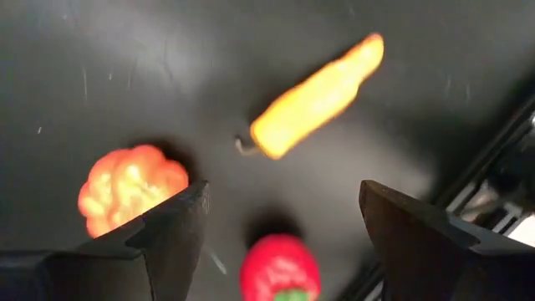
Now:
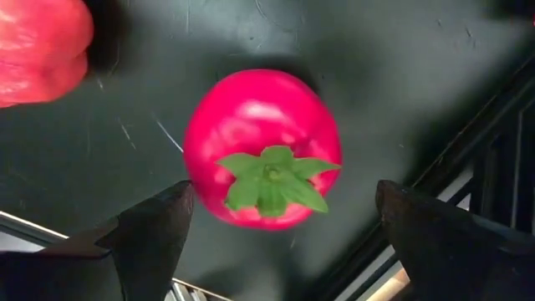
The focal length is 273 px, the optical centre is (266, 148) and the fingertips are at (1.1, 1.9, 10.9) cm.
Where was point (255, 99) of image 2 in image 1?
[279, 256]
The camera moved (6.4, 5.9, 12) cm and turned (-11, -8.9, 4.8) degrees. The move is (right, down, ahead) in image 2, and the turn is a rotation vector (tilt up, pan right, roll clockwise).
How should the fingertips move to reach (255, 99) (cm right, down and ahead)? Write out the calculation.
Match in image 1: (279, 256)
Lens distortion: small
With the camera's turn undone = (279, 256) rotated by (11, 8.9, -4.8) degrees = (327, 197)
Parallax in y = 197 − 99 = 98 px
Pixels from centre = 197 − 148 = 49 px
Depth = (focal length × move down − pixels from centre × move ahead) / parallax = (273 × 5.9 − 49 × 12) / 98 = (1610.7 − 588) / 98 = 1022.7 / 98 = 10.4 cm
Right of the camera = (x − centre x) × depth / focal length = (255 − 266) × 10.4 / 273 = -0.4 cm
Down from the camera = (y − centre y) × depth / focal length = (99 − 148) × 10.4 / 273 = -1.9 cm
Offset = (right, down, depth) − fingertips = (-0.4, -1.9, 10.4) − (1.1, 1.9, 10.9) = (-1.5, -3.8, -0.5) cm
If I closed now, would that point be between the fingertips? no
